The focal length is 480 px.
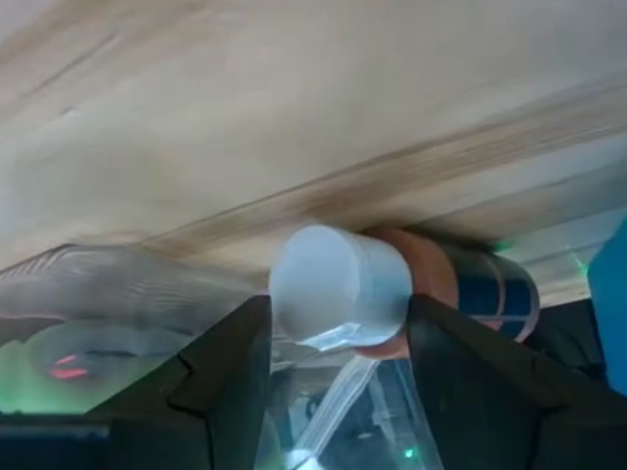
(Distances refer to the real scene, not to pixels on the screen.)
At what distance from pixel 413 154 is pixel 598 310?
18.0cm

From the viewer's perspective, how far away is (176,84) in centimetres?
6.0

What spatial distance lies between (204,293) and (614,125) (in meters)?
0.111

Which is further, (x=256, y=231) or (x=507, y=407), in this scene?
(x=256, y=231)

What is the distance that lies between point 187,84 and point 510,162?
0.230 feet

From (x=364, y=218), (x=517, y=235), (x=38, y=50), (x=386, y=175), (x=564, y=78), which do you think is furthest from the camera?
(x=517, y=235)

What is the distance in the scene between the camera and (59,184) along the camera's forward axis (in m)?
0.078

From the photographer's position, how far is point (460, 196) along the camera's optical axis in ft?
0.374

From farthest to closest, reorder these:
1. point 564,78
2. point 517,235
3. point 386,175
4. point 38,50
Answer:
point 517,235, point 386,175, point 564,78, point 38,50

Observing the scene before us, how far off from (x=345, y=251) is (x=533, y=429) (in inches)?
1.99

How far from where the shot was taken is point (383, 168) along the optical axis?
0.305 ft

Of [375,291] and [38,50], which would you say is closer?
[38,50]

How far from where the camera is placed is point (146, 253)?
11.4 cm

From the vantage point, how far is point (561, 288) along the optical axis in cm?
27.9

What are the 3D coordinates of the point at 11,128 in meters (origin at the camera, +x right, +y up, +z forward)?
(-0.041, 0.014, 0.062)

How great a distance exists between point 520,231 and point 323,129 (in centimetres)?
10.2

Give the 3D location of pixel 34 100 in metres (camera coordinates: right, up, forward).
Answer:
(-0.035, 0.017, 0.058)

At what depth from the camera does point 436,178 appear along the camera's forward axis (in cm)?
10.2

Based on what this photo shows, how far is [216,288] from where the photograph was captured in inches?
5.72

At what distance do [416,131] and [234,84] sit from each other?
0.034 m

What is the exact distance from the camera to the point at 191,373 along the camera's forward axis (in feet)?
0.222

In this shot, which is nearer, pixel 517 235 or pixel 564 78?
pixel 564 78

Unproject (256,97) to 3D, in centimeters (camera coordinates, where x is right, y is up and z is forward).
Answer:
(-0.8, 1.9, 6.5)
